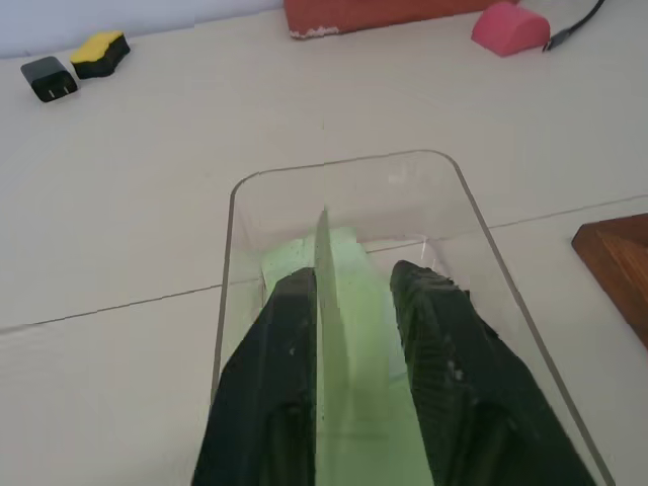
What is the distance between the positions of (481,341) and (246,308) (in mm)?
145

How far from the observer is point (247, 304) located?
0.644 feet

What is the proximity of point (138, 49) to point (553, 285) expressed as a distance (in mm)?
488

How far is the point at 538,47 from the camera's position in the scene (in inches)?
14.39

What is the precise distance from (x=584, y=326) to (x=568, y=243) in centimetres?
5.1

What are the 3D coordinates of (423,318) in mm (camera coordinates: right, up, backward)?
(18, -13, -73)

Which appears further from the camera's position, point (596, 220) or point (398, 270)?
point (596, 220)

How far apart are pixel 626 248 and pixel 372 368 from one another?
14.1 cm

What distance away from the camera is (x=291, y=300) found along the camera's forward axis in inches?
3.05

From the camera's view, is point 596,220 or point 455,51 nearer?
point 596,220

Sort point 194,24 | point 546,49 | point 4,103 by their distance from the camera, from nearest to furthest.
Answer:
point 546,49 < point 4,103 < point 194,24

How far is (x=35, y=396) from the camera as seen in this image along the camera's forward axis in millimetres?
181

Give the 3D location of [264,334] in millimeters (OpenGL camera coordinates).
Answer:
(-10, -15, -69)

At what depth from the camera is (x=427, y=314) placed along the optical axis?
0.238ft

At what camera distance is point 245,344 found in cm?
6.8

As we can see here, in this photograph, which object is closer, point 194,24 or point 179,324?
point 179,324

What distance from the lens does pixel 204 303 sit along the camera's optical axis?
0.206 meters

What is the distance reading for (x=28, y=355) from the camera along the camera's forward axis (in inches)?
7.73

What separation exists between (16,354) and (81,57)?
34.7 cm

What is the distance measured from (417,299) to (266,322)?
0.030 metres

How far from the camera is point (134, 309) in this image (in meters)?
0.209

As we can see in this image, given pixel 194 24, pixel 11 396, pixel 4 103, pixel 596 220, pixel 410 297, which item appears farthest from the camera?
pixel 194 24

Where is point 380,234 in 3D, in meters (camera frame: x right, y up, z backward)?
(0.031, 0.007, -0.229)
